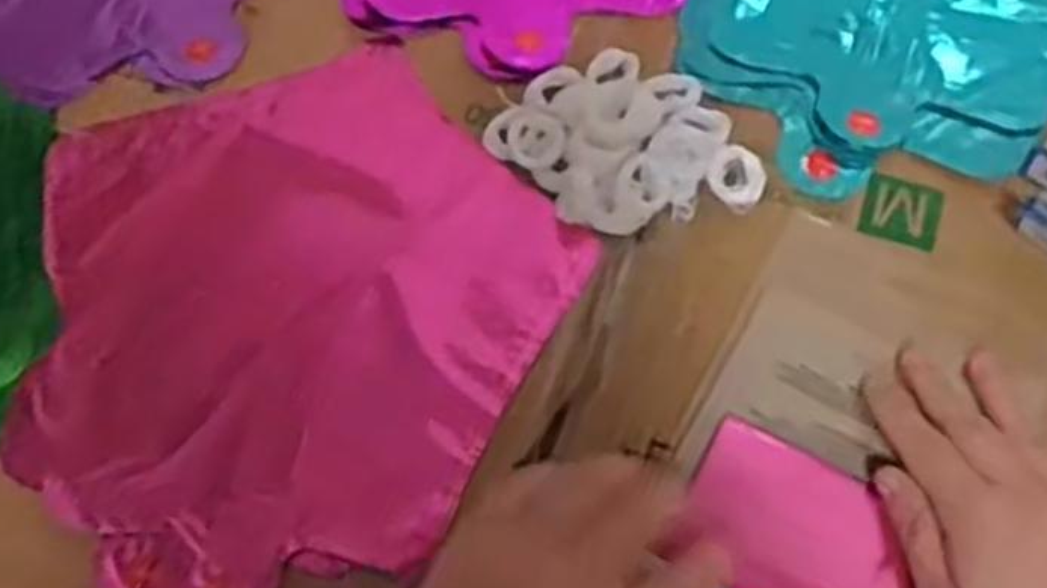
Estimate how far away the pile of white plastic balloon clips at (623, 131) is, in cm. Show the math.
Edges: (480, 138), (766, 183)
True size ≈ 12.9 cm
Apparent size = √((766 − 480)² + (183 − 138)²) = 290 px
Focal length ≈ 1180 px
Depth = focal length × true size / apparent size = 1180 × 12.9 / 290 = 52.5 cm
